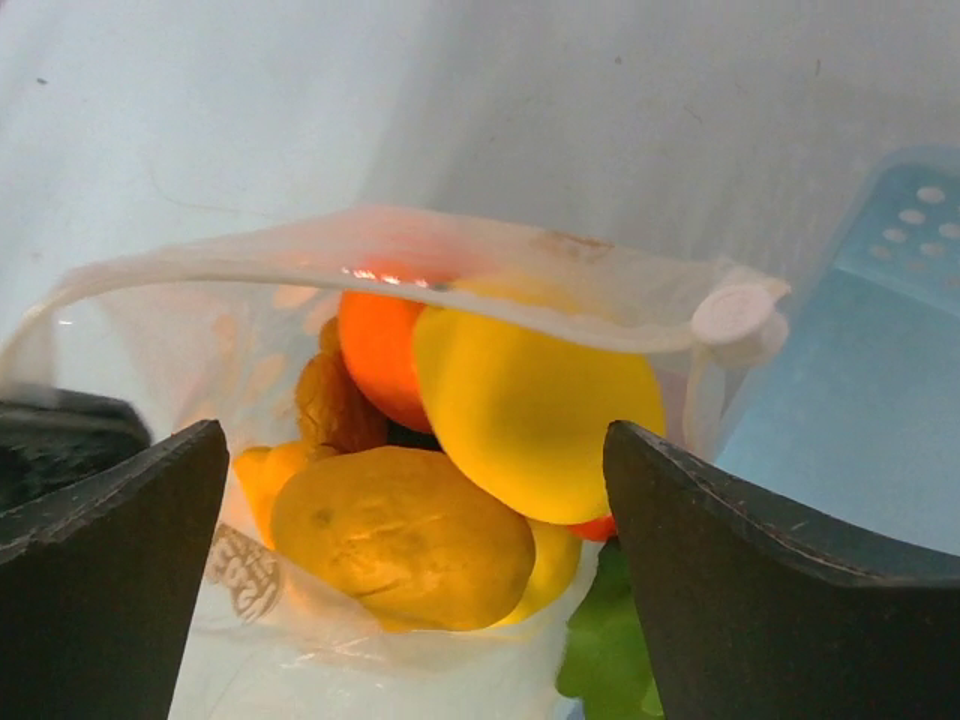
- Sweeping the orange ball at (377, 315) closer to the green leaf at (608, 678): fingers go on which side of the orange ball at (377, 315), left or right, in the camera view? Format: JSON
- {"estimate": "left"}
- Suppose wrapping paper unrolled sideways across the frame reached the orange ball at (377, 315) first and the green leaf at (608, 678) second. Which edge, right or left, did it start at? Format: JSON
- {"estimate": "left"}
- If you spun the picture half a turn, which of the green leaf at (608, 678) or the orange ball at (377, 315) would sit higher in the frame? Format: JSON
- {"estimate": "the green leaf"}
